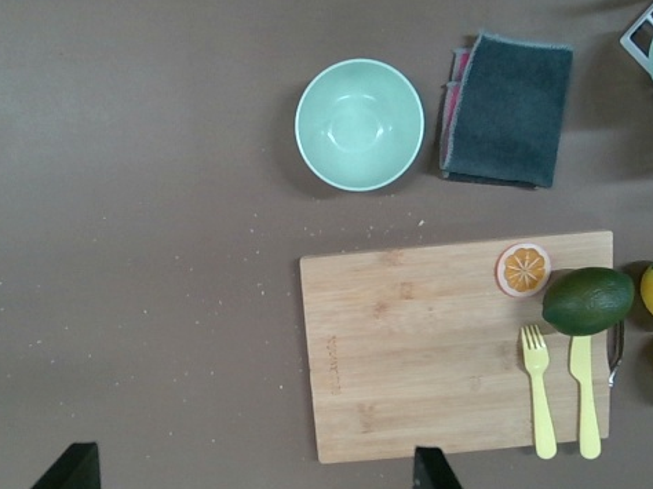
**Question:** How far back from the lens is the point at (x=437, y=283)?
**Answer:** 0.569 m

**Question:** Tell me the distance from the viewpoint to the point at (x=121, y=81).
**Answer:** 0.539 m

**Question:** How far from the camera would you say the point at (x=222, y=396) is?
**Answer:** 0.591 m

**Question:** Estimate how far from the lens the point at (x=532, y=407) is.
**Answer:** 0.591 m

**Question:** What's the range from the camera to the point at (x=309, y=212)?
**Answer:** 0.567 m

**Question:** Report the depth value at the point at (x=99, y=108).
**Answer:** 0.542 m

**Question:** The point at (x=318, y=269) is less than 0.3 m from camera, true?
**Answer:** No

